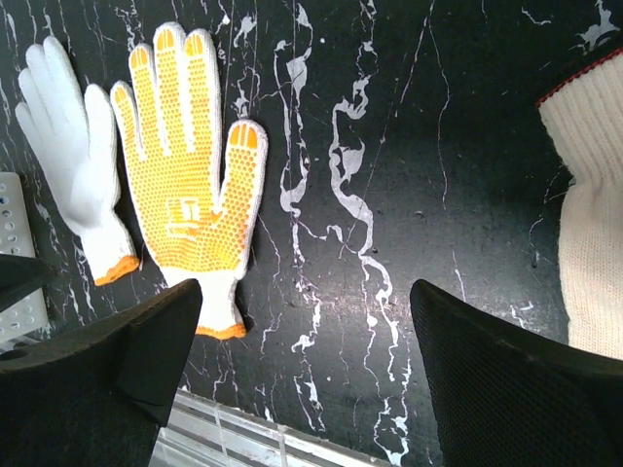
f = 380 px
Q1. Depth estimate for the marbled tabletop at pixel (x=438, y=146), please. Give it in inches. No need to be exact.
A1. 8

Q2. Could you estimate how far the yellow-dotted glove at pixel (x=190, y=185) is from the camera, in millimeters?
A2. 281

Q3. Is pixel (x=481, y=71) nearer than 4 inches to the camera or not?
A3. No.

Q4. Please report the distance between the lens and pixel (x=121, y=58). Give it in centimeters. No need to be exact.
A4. 30

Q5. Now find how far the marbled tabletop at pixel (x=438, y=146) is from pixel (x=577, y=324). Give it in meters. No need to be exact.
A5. 0.11

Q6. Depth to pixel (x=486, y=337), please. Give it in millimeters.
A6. 87

